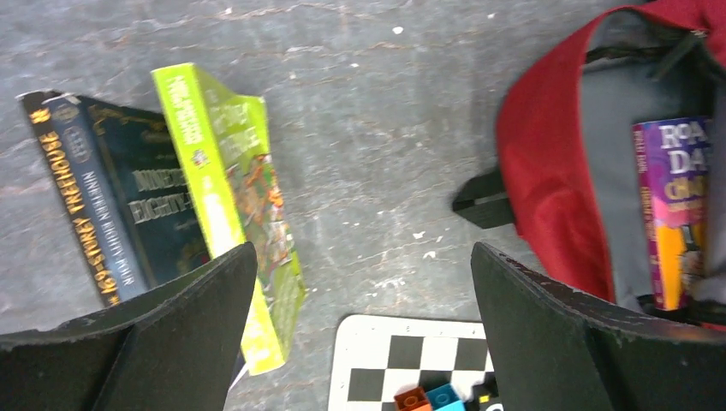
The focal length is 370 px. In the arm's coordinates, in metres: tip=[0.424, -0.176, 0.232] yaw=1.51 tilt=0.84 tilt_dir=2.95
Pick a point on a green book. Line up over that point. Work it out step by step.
Green book: at (231, 197)
Spot straight below the gripper: (334, 214)
Gap right in the picture ≈ -0.069 m
Gap up in the picture ≈ 0.021 m
Picture right, in the arm's axes = (cos(yaw), sin(yaw)) = (cos(1.51), sin(1.51)) = (0.061, 0.998)
Picture up, in the arm's axes = (-sin(yaw), cos(yaw)) = (-0.998, 0.061)
Move = gap right × picture right + gap up × picture up = -0.069 × (0.061, 0.998) + 0.021 × (-0.998, 0.061) = (-0.025, -0.068) m
Target = tip + move = (0.424, -0.176) + (-0.025, -0.068) = (0.399, -0.244) m
Distance to move = √((-0.025)² + (-0.068)²) = 0.072 m
Lined up before the move (within 0.02 m)? 0.072 ≥ 0.02, so no
